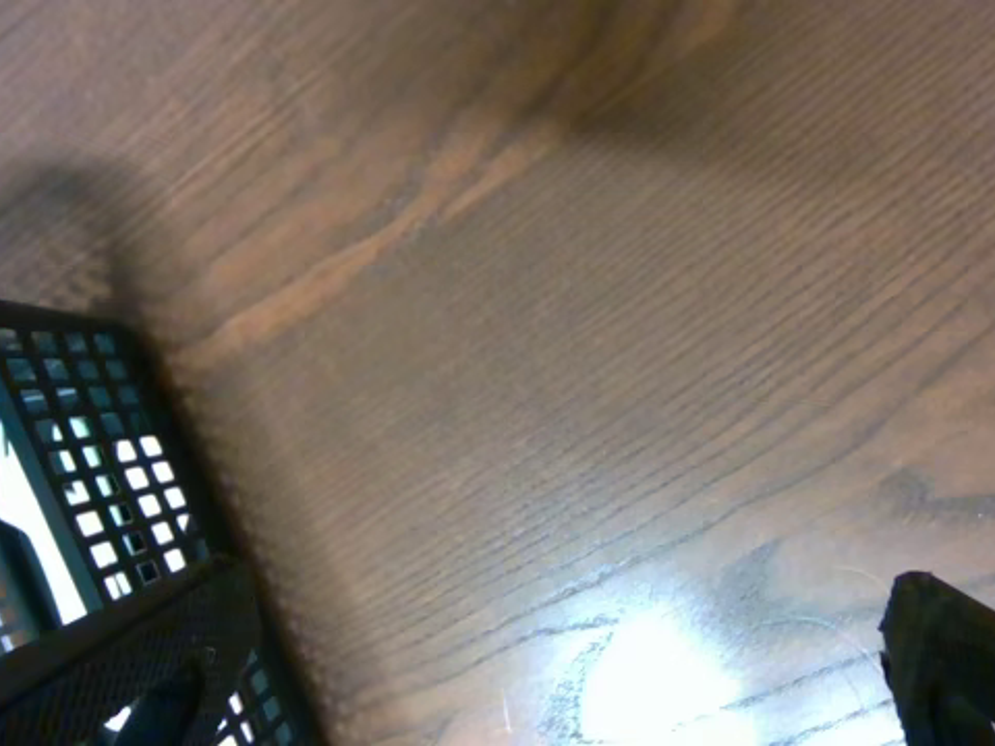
**How far ahead along the tool axis is the fork from the TCP, in m? Number only.**
0.19

**Along the approach direction, how far is the black container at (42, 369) past the fingertips, in m? Number only.**
0.15

**Give the lateral move that would center the gripper on the fork. Answer in m. Number only. Use signs: + is left.**
0.26

